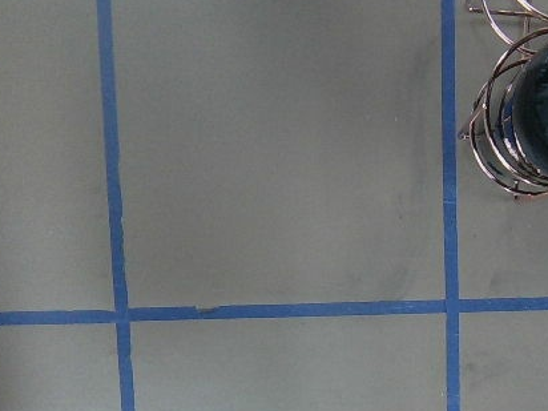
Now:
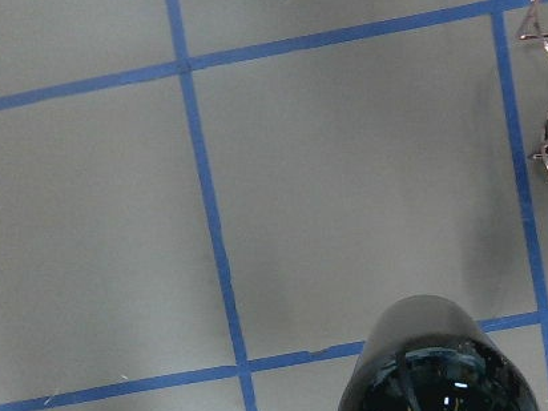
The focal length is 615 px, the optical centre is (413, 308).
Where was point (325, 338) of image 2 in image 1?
[216, 296]
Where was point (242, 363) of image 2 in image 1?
[122, 310]
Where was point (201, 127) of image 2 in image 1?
[111, 46]
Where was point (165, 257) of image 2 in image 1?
[51, 182]
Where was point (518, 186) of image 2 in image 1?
[443, 166]
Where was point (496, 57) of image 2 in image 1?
[439, 27]
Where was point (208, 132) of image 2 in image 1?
[118, 53]
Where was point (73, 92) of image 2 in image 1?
out of view
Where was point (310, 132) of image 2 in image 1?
[230, 72]
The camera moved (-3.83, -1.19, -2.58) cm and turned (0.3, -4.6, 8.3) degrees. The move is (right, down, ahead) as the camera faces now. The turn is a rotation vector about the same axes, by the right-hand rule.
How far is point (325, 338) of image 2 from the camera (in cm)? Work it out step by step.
Match in image 1: (216, 296)
Lens distortion: small
Corrected for the turn = (216, 296) rotated by (-0.3, 4.6, -8.3) degrees = (270, 324)
Parallax in x = 270 - 325 = -55 px
Pixels from centre = 270 - 413 = -143 px
Depth = (focal length · move right - pixels from centre · move ahead) / parallax = (615 · (-3.83) - (-143) · (-2.58)) / (-55) = (-2355.45 - 368.94) / (-55) = -2724.39 / (-55) = 49.5 cm
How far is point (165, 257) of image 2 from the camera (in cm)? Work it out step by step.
Match in image 1: (51, 182)
Lens distortion: small
Corrected for the turn = (51, 182) rotated by (-0.3, 4.6, -8.3) degrees = (101, 238)
Parallax in x = 101 - 165 = -64 px
Pixels from centre = 101 - 413 = -312 px
Depth = (focal length · move right - pixels from centre · move ahead) / parallax = (615 · (-3.83) - (-312) · (-2.58)) / (-64) = (-2355.45 - 804.96) / (-64) = -3160.41 / (-64) = 49.4 cm
